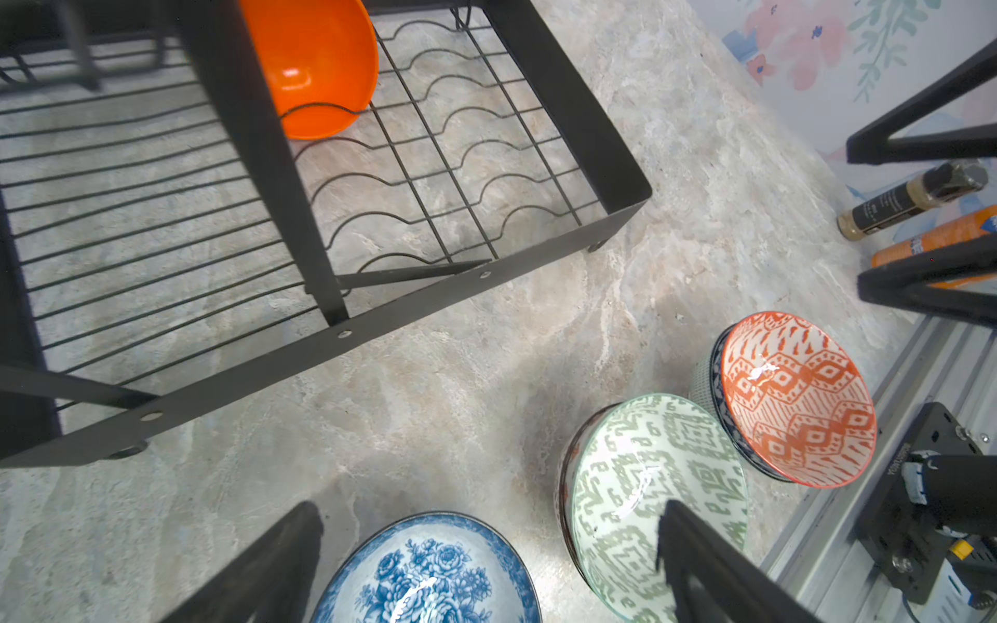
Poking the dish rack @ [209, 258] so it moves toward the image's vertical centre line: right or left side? left
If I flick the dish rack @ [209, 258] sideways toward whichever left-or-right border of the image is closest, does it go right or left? left
